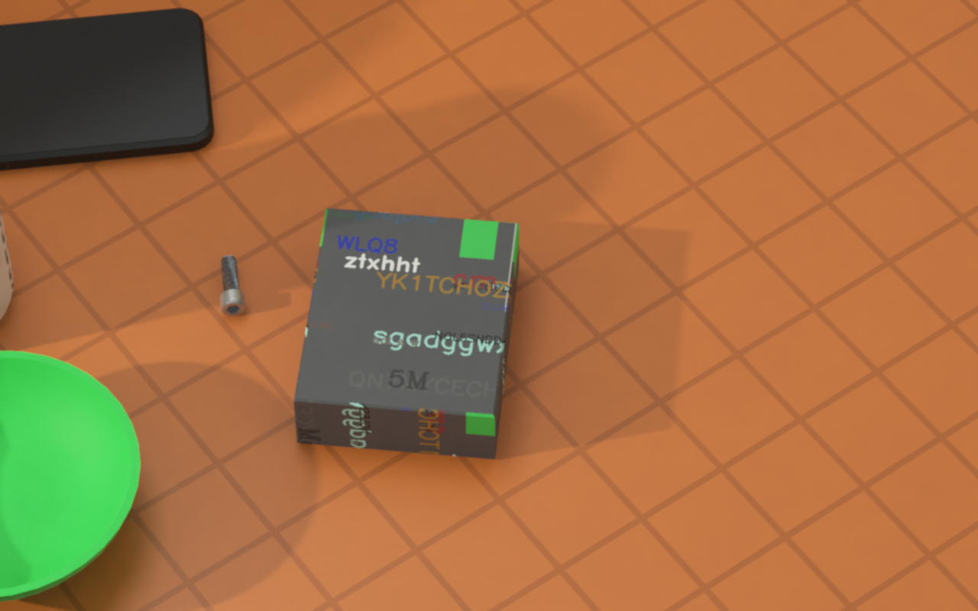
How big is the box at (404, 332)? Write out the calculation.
Real size ≈ 7.3 cm
Endpoints: (307, 324), (509, 341)
Size in the image = √((509 − 307)² + (341 − 324)²) = 203 px
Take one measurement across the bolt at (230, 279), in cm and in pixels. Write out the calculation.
Real size ≈ 2.4 cm
Endpoints: (228, 255), (234, 316)
Size in the image = √((234 − 228)² + (316 − 255)²) = 61 px
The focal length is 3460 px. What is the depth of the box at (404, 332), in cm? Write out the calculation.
Distance = focal length × real size / size in the image = 3460 × 7.3 / 203 = 124.4 cm
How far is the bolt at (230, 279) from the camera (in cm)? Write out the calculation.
Distance = focal length × real size / size in the image = 3460 × 2.4 / 61 = 136.1 cm
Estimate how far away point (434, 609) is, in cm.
120.4
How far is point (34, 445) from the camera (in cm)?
124.0
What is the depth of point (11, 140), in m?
1.320
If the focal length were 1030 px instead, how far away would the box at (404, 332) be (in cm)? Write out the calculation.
Distance = focal length × real size / size in the image = 1030 × 7.3 / 203 = 37.0 cm
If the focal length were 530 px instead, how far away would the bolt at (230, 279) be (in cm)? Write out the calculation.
Distance = focal length × real size / size in the image = 530 × 2.4 / 61 = 20.9 cm
